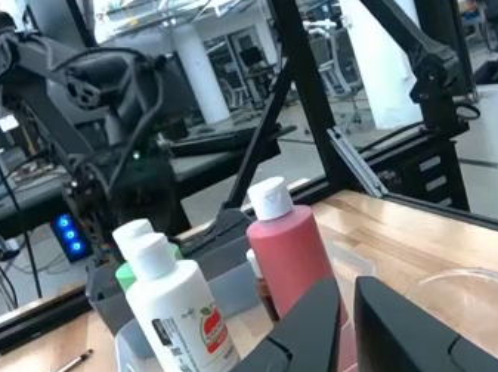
### If we want the gripper closer to the white cap located at x=271, y=198, do we nudge it right or left?
left

### Relative to the red bottle located at x=287, y=244, where is the white cap located at x=271, y=198 along the camera's left/right, up/down and forward/back axes? I need it in metres. Use signs: + is right and up and forward.
(-0.012, 0.033, 0.009)

